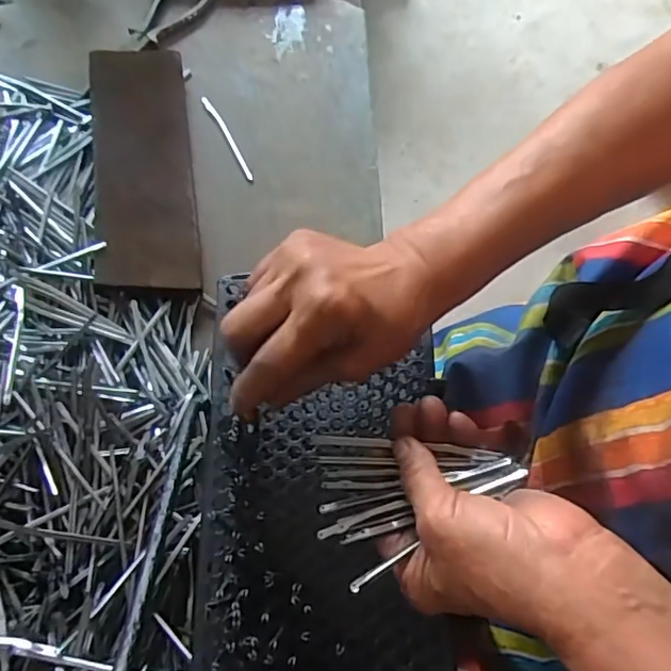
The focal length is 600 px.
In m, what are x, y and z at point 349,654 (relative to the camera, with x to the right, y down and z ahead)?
(0.008, 0.176, 0.329)

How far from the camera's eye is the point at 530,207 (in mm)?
327

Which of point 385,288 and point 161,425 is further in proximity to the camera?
point 161,425

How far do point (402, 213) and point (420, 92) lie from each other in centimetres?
30.3

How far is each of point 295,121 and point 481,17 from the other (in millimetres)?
949

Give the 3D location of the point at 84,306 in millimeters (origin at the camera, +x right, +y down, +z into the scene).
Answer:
(-198, -23, 471)

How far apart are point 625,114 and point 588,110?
19 millimetres

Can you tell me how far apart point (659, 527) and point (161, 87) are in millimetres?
542

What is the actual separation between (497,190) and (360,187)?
22.5 cm

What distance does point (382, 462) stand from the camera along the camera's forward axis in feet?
1.091

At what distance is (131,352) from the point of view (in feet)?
1.522

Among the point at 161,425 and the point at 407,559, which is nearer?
the point at 407,559

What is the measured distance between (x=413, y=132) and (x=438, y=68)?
7.58 inches

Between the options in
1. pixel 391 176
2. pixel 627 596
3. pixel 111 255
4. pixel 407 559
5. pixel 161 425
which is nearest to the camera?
pixel 627 596

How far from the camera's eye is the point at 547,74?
50.05 inches

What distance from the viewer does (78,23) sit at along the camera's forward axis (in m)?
0.622

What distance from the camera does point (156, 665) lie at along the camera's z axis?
1.285 feet

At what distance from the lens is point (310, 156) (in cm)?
56.4

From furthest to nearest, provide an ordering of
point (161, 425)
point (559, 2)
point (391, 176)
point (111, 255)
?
point (559, 2) > point (391, 176) > point (111, 255) > point (161, 425)

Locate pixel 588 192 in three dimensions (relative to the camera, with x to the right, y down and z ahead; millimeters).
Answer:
(140, -79, 330)

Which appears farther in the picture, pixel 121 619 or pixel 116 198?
pixel 116 198

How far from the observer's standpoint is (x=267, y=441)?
0.378 metres

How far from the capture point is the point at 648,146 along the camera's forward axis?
31.7 centimetres
